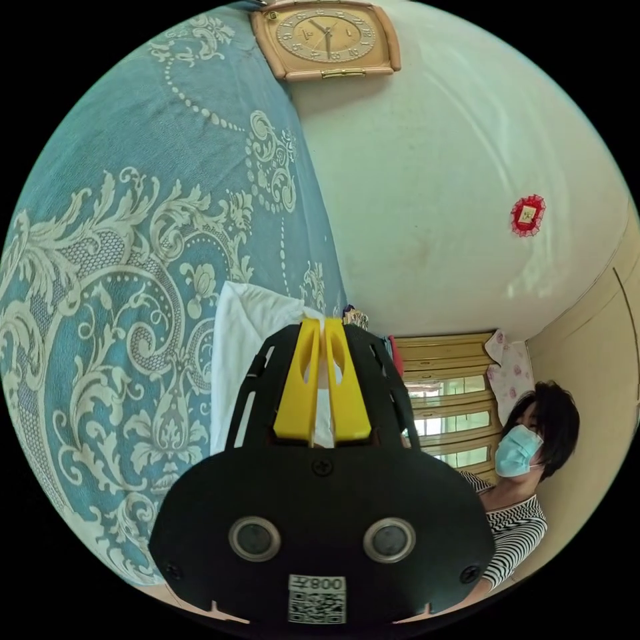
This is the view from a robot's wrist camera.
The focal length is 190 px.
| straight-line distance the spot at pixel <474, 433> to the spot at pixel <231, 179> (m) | 2.790 |
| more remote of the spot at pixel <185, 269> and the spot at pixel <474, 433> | spot at pixel <474, 433> |
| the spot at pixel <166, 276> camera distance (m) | 0.149 |
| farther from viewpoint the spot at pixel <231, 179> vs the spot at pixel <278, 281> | spot at pixel <278, 281> |
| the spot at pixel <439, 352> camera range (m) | 2.029 |
